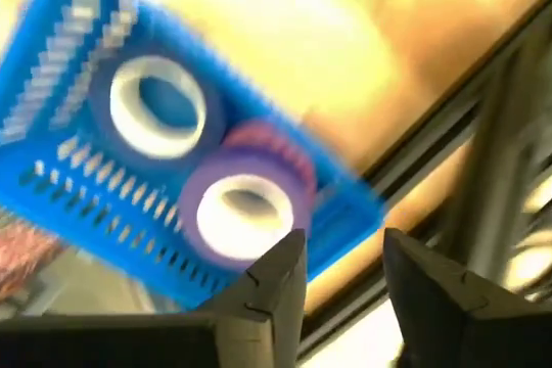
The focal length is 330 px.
- Would a move to the left bring the gripper in line with the blue tape roll seen at (156,102)? Yes or no?
- Yes
- Gripper aimed at the purple tape roll seen at (245,209), within 2 centimetres? Yes or no?
- No
- How far does the arm still need to advance before the fingertips are even with the purple tape roll seen at (245,209)? Answer in cm.
- 5.5 centimetres in the pointing direction.
- How far must the end effector move forward until its tips are level with the blue tape roll seen at (156,102)? Answer in cm.
- Roughly 8.5 centimetres.
